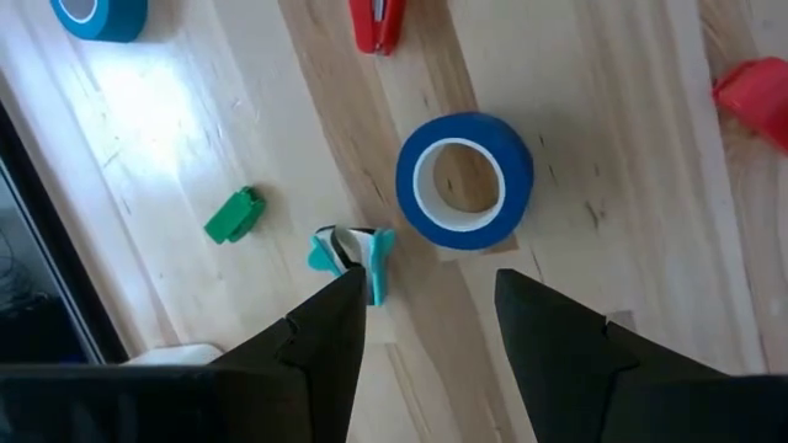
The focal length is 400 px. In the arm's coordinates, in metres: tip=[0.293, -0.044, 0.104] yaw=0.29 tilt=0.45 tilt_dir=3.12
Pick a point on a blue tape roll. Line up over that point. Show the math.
Blue tape roll: pixel (469, 231)
Spot straight below the gripper: (494, 232)
Offset right in the picture: about -0.011 m
Offset up in the picture: about -0.001 m
Picture right, in the arm's axes = (cos(yaw), sin(yaw)) = (cos(0.29), sin(0.29)) = (0.958, 0.286)
Picture up, in the arm's axes = (-sin(yaw), cos(yaw)) = (-0.286, 0.958)
Move = offset right * picture right + offset up * picture up = -0.011 * (0.958, 0.286) + (-0.001) * (-0.286, 0.958) = (-0.010, -0.004) m
New position = tip + move = (0.293, -0.044) + (-0.010, -0.004) = (0.283, -0.048) m
Length of the move = sqrt((-0.010)^2 + (-0.004)^2) = 0.011 m
Lined up before moving (within 0.02 m)? 0.011 < 0.02, so yes
